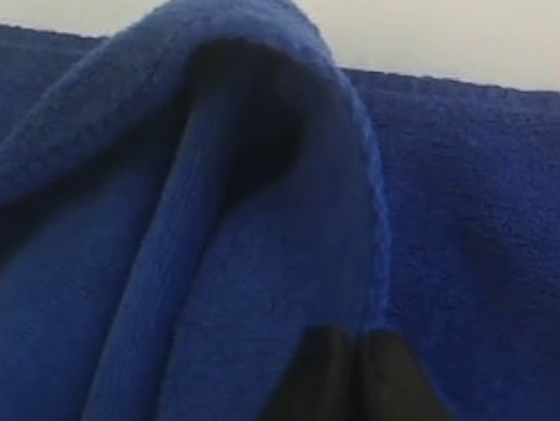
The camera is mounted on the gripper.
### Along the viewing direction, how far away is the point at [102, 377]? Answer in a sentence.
The distance from the camera to the point at [102, 377] comes out to 17.9 centimetres.

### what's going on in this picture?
a dark gripper is at the edge of a folded, rumpled blue cloth lying on a pale surface.

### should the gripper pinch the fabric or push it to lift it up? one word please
pinch

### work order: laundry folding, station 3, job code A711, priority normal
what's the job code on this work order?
the job code is A711.

